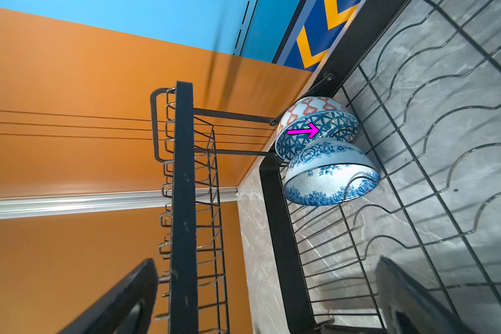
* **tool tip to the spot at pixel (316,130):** 20cm
